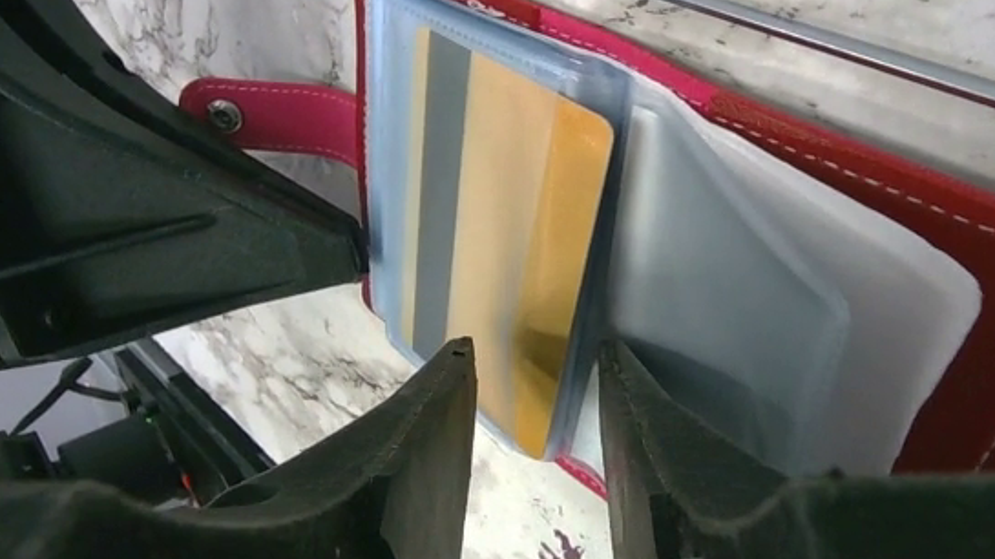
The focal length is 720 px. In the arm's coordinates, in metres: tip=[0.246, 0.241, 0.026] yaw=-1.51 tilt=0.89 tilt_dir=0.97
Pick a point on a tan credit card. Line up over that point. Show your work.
Tan credit card: pixel (508, 158)
Spot straight below the gripper: (544, 352)
Error right in the picture: about -0.007 m
Error up in the picture: about 0.040 m
Picture right, in the arm's axes = (cos(yaw), sin(yaw)) = (cos(-1.51), sin(-1.51)) = (0.061, -0.998)
Picture up, in the arm's axes = (-sin(yaw), cos(yaw)) = (0.998, 0.061)
Move = error right * picture right + error up * picture up = -0.007 * (0.061, -0.998) + 0.040 * (0.998, 0.061) = (0.039, 0.009) m
Goal = tip + move = (0.246, 0.241) + (0.039, 0.009) = (0.285, 0.250) m
Distance to move = sqrt(0.039^2 + 0.009^2) = 0.040 m
Lined up to begin with (within 0.02 m)? 0.040 >= 0.02, so no
